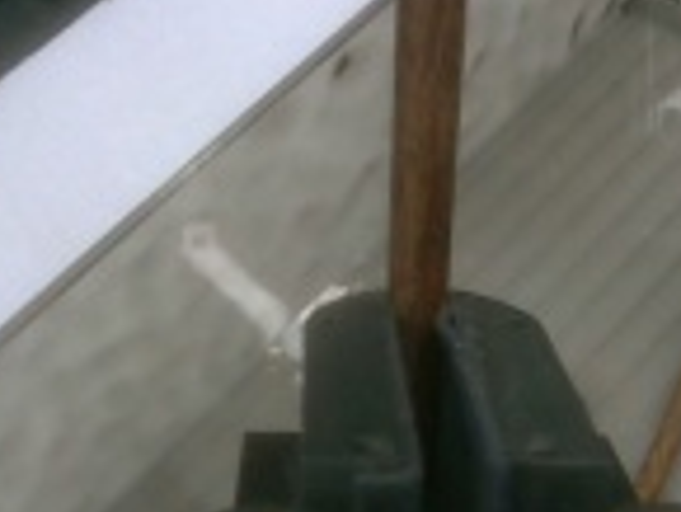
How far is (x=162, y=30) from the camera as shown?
1.184 feet

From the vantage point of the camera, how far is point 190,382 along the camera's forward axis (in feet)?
0.863

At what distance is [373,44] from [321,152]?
2.9 centimetres

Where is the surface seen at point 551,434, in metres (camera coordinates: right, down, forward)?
(0.015, 0.013, 0.074)

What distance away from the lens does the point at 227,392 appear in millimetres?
274

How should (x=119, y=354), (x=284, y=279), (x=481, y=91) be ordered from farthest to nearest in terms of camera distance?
(x=481, y=91) → (x=284, y=279) → (x=119, y=354)

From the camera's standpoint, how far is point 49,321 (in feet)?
0.709

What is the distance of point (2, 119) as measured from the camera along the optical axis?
13.95 inches

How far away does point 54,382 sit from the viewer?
0.227 meters

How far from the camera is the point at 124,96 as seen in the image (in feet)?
1.143

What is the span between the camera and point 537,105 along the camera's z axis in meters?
0.304

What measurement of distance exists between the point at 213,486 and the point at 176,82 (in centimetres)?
14.8

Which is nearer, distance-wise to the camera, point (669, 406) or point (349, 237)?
point (669, 406)

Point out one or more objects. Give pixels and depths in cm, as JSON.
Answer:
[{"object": "brown chopstick", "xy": [439, 25], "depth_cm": 8.6}]

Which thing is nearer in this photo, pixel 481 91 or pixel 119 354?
pixel 119 354

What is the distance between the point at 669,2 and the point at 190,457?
0.196m

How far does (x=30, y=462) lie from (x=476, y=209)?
0.452 feet

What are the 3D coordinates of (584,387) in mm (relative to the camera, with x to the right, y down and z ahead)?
(61, 33, 255)
